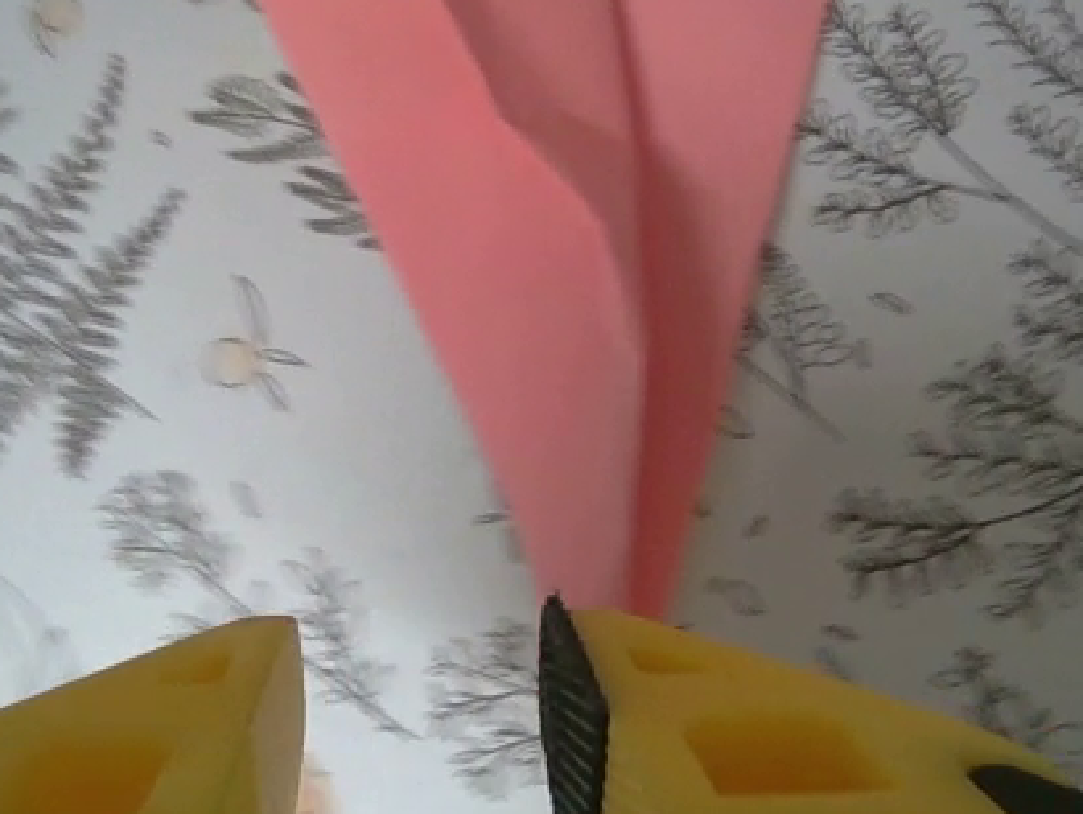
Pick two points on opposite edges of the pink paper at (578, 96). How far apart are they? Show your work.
True size ≈ 8.6 cm
Opposite edges: (268, 15), (784, 150)
Size in pixels = √((784 - 268)² + (150 - 15)²) = 533 px
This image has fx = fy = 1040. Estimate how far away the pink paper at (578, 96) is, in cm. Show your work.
Distance = focal length × true size / size in pixels = 1040 × 8.6 / 533 = 16.8 cm
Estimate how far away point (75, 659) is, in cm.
16.2
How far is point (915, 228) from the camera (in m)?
0.142
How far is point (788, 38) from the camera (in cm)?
14.9
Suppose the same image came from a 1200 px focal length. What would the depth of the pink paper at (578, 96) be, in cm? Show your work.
Distance = focal length × true size / size in pixels = 1200 × 8.6 / 533 = 19.4 cm
